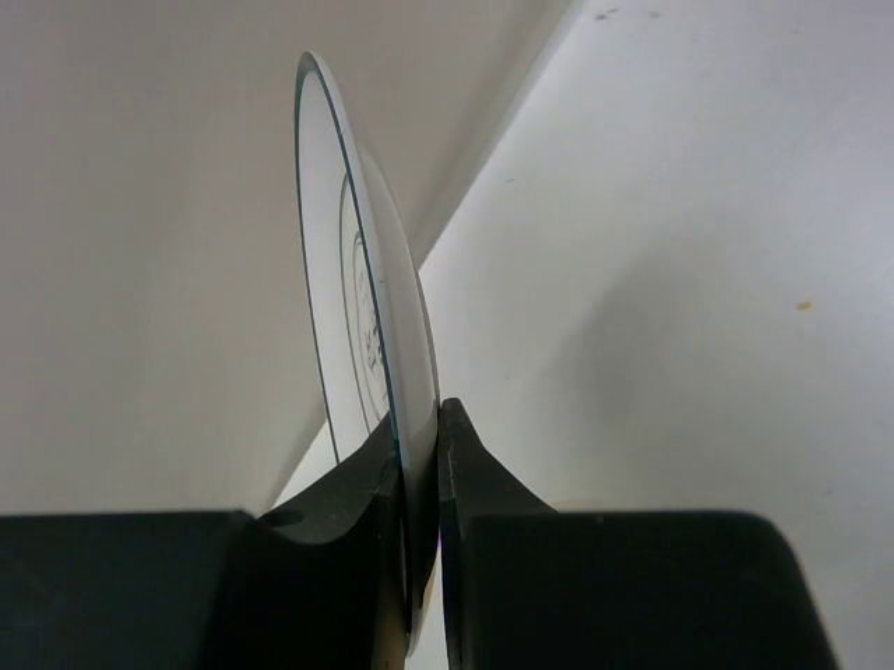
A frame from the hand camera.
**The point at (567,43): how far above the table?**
About 0.0 inches.

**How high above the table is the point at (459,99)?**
About 1.2 inches.

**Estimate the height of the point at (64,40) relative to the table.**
About 11.4 inches.

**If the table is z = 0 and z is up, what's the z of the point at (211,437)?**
About 4.6 inches.

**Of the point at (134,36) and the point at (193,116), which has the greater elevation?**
The point at (134,36).

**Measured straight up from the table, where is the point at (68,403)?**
About 10.1 inches.

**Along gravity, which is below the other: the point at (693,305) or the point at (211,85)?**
The point at (693,305).

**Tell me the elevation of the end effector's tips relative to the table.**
About 8.8 inches.

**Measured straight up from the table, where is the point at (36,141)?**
About 11.7 inches.

